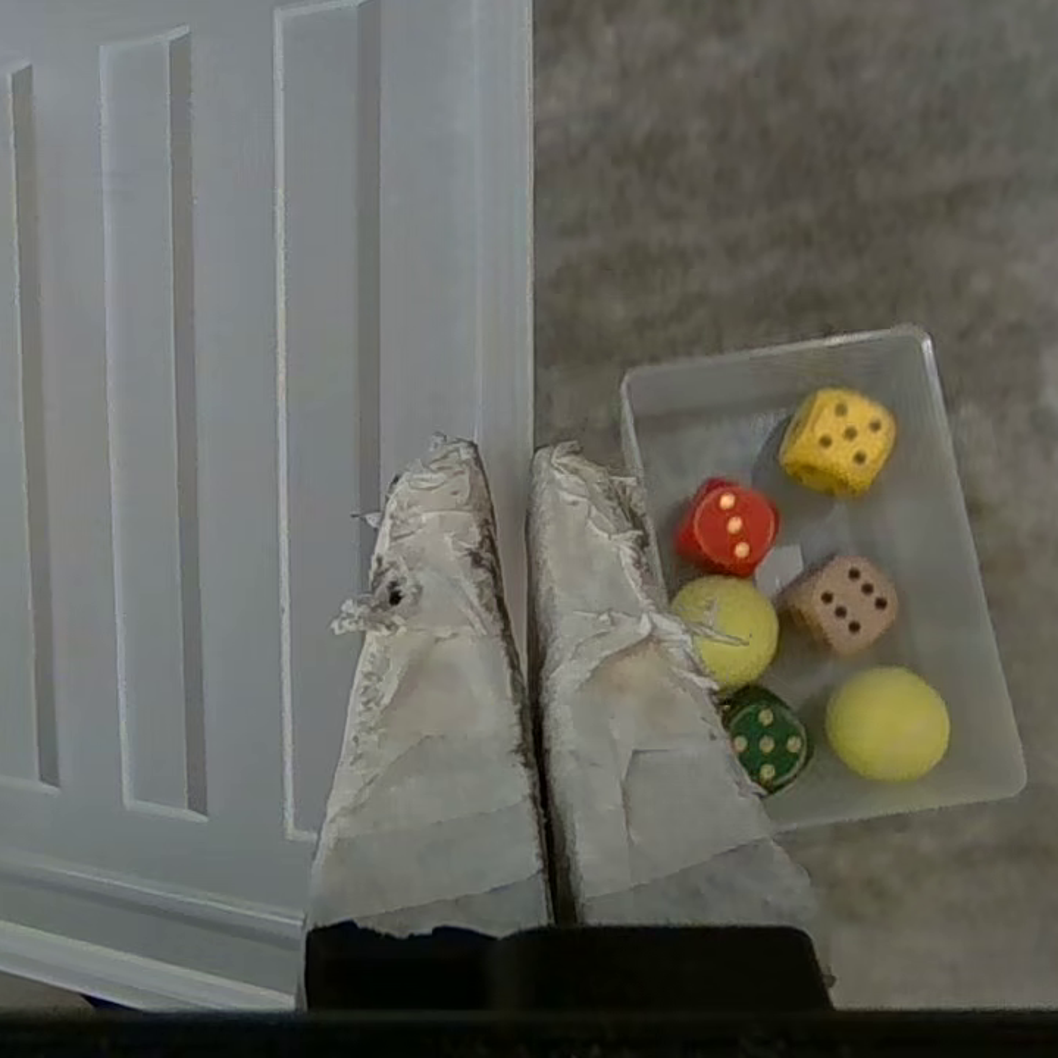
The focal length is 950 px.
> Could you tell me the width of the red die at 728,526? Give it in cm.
about 5cm
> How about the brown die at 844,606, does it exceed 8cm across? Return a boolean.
false
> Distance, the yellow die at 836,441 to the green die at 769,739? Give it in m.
about 0.18m
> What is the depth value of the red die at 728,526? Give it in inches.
about 22in
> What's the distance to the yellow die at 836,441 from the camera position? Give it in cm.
about 56cm
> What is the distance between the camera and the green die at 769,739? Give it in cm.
about 54cm
